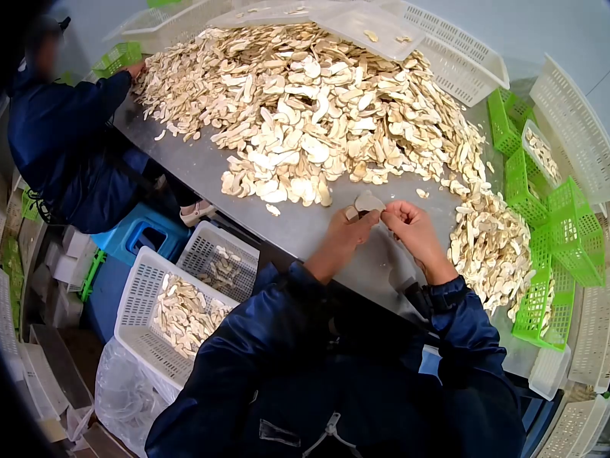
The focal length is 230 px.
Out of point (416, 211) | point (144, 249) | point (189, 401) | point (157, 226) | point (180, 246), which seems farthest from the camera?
point (180, 246)

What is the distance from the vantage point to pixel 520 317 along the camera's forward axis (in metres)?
0.371

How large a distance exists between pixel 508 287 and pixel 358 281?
37.9 centimetres

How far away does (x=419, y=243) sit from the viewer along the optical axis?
32.8cm

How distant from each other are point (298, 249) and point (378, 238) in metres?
0.159

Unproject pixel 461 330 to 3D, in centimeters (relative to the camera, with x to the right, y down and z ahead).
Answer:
(24.4, 16.6, 28.5)

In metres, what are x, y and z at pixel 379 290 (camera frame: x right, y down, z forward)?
(0.138, 0.117, 0.414)

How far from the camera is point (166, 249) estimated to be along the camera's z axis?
1014 mm

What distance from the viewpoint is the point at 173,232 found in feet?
3.343

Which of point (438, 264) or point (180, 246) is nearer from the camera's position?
point (438, 264)

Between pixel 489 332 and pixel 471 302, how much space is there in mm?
72

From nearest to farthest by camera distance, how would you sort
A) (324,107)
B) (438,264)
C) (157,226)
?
(438,264) → (324,107) → (157,226)

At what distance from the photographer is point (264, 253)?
518 millimetres

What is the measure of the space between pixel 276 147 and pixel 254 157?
4.8 cm

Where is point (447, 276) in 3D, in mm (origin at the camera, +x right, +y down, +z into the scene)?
(218, 76, 307)

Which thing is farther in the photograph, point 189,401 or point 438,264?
point 438,264

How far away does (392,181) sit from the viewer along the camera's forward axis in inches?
19.17

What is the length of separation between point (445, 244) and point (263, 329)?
0.410 meters

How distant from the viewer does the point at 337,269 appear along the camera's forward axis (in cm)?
39.5

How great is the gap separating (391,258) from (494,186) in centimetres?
42.0

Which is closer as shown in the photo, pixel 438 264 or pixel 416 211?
pixel 438 264

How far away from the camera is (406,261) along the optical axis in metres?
0.432

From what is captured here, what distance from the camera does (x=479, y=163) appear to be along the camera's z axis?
0.488 metres
